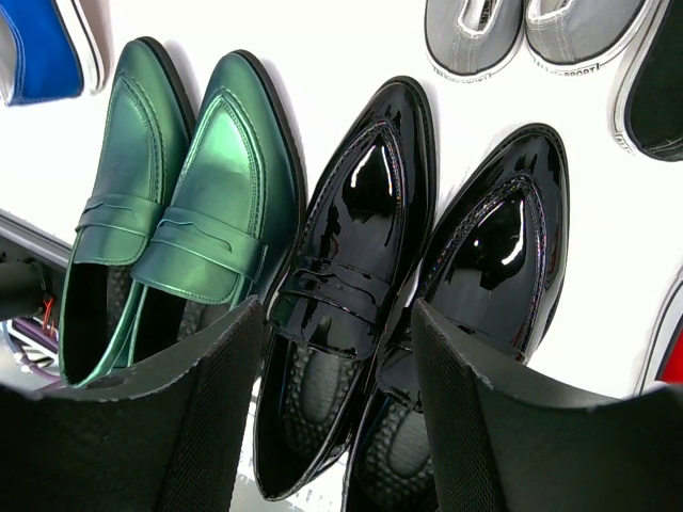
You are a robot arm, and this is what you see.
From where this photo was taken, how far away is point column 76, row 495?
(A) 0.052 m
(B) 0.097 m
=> A
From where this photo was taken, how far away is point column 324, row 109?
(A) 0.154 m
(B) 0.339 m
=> B
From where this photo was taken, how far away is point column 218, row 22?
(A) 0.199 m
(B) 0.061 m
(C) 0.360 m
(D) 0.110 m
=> C
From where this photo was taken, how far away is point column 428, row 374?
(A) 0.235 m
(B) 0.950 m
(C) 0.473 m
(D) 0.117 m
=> D
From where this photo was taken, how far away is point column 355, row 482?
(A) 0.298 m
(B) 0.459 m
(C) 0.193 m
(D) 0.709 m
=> A
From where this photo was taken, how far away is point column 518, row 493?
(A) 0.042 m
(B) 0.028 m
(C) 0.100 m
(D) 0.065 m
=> D
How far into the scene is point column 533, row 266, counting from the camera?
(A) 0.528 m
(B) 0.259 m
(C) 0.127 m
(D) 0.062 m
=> B
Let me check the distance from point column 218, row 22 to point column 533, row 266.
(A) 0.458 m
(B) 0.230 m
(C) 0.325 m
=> C
